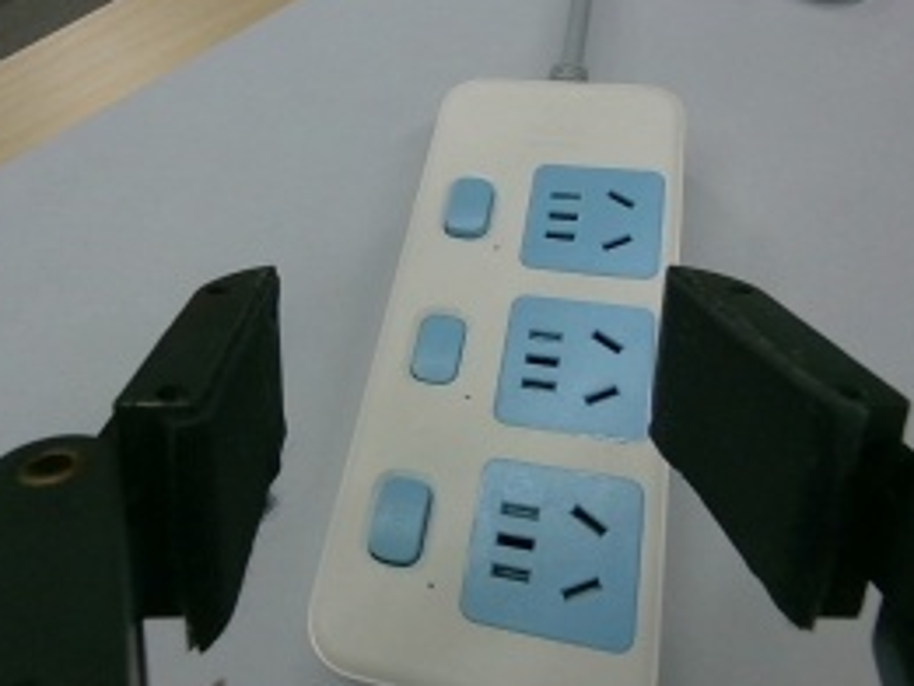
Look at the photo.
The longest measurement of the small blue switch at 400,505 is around 2 cm.
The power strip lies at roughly 16 cm from the camera.
